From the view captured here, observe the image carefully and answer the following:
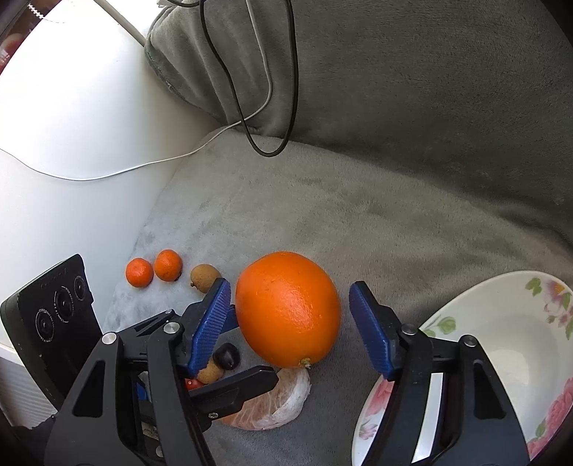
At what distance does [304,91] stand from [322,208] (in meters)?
0.106

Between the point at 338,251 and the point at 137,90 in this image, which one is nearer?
the point at 338,251

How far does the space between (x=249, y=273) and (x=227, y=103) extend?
23.8 cm

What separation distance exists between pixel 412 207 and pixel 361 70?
0.345 feet

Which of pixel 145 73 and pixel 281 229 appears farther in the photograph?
pixel 145 73

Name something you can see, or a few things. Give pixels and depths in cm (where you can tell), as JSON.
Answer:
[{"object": "large orange", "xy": [288, 310], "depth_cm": 11.0}, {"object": "white floral plate", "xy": [506, 343]}, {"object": "peeled citrus segment", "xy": [275, 409], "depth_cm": 11.8}]

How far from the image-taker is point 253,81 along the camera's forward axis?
192 millimetres

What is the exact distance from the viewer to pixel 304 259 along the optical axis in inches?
5.25

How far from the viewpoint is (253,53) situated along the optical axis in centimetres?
14.8

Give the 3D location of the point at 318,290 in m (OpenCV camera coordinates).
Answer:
(0.017, 0.031, 0.117)

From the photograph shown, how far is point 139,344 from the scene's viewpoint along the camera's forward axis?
6.7 centimetres

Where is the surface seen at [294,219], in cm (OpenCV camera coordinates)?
(0.6, -1.1, 19.4)

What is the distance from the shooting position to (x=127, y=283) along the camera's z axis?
0.289 metres

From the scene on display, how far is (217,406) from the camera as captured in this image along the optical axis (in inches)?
3.15

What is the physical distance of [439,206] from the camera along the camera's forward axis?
0.458 feet

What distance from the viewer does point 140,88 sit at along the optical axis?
231mm

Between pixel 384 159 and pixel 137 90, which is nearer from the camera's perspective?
pixel 384 159

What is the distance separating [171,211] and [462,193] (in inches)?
13.50
